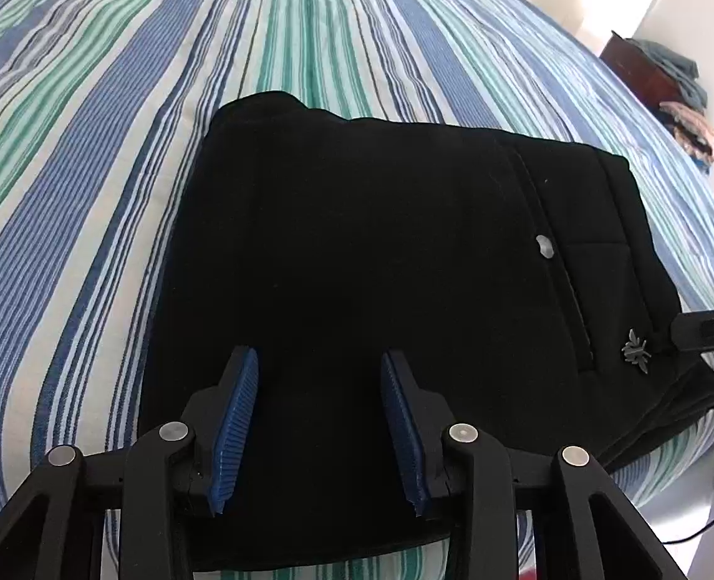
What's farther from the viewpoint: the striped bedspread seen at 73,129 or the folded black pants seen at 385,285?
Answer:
striped bedspread
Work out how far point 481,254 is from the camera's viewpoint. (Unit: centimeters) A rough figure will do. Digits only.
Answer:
17
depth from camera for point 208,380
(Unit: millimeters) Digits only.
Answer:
119
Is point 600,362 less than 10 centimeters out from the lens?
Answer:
No.
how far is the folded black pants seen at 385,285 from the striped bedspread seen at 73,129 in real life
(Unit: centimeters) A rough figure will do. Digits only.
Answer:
23
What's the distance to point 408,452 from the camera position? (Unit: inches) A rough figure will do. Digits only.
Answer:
3
